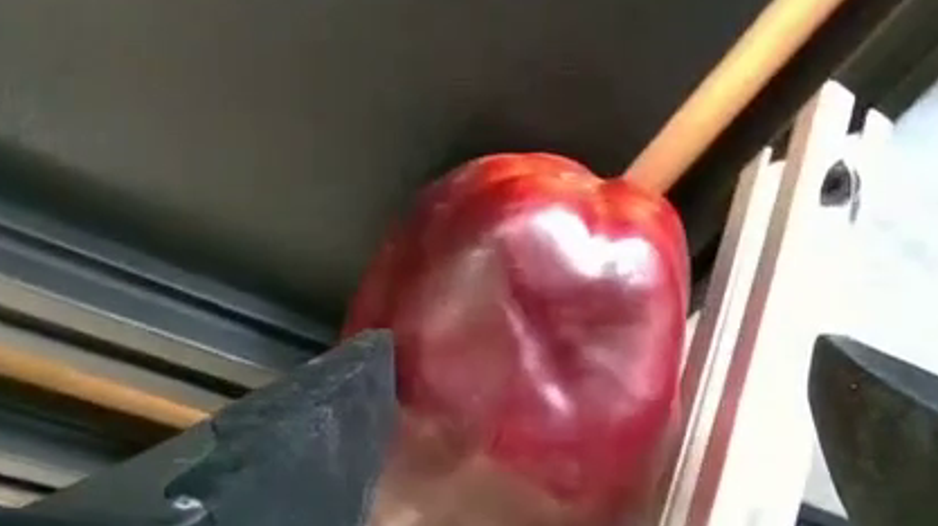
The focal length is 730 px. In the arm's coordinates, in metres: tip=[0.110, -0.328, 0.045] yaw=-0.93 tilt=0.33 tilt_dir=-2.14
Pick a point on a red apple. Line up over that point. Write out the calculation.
Red apple: at (522, 365)
Spot straight below the gripper: (552, 257)
Error right in the picture ≈ -0.007 m
Error up in the picture ≈ -0.013 m
Picture right, in the arm's axes = (cos(yaw), sin(yaw)) = (cos(-0.93), sin(-0.93)) = (0.598, -0.802)
Picture up, in the arm's axes = (-sin(yaw), cos(yaw)) = (0.802, 0.598)
Move = error right × picture right + error up × picture up = -0.007 × (0.598, -0.802) + (-0.013) × (0.802, 0.598) = (-0.015, -0.002) m
New position = tip + move = (0.110, -0.328) + (-0.015, -0.002) = (0.095, -0.330) m
Distance to move = √((-0.015)² + (-0.002)²) = 0.015 m
Lined up before moving (within 0.02 m)? 0.015 < 0.02, so yes
